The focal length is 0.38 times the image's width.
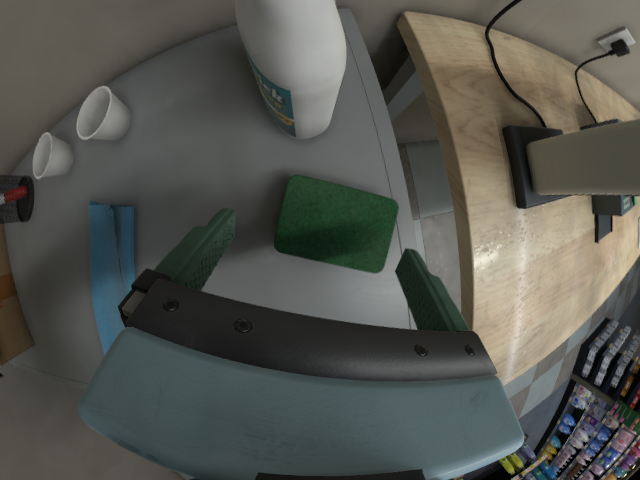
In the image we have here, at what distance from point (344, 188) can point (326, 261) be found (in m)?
0.060

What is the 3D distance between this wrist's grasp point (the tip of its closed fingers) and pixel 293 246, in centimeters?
4.5

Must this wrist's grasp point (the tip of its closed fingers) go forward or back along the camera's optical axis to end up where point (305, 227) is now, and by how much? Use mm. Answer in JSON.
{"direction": "forward", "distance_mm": 38}

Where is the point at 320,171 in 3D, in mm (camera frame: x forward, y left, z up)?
(217, 0, 63)

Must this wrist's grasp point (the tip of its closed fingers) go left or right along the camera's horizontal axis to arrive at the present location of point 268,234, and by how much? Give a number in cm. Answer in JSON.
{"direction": "left", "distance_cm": 4.8}

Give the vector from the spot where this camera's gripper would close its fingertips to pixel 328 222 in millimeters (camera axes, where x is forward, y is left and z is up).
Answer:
(38, -6, 15)

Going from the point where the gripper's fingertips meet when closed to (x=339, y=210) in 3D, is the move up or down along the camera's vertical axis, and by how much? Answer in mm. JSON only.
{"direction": "up", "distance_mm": 25}

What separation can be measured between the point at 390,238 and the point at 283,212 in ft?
0.296

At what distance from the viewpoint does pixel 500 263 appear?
0.791 ft

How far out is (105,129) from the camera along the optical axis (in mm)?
160

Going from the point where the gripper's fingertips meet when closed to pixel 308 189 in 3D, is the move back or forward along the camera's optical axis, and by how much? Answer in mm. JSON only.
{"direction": "forward", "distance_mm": 35}

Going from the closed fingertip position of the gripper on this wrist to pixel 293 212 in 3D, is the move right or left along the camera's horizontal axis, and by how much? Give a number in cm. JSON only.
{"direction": "left", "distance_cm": 2.1}

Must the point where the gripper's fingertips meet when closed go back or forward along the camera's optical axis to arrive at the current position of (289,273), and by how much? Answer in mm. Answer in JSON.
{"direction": "forward", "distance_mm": 74}

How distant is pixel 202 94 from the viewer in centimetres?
20.0

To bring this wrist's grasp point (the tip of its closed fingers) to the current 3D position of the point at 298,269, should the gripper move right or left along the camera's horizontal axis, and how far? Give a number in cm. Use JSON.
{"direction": "left", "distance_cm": 2.1}

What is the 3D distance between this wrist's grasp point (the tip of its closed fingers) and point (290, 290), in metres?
0.094

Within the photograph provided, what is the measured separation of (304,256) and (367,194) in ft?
0.234

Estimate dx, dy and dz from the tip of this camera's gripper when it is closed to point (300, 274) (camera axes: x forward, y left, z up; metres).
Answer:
(0.075, 0.019, -0.031)

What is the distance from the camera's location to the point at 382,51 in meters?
0.304

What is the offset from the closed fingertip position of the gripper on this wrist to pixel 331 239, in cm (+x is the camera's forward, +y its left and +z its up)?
(4.0, -0.9, 0.2)
